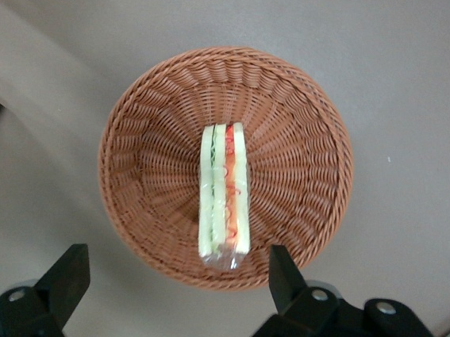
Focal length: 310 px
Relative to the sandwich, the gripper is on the left.
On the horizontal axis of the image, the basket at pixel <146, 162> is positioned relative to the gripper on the left.
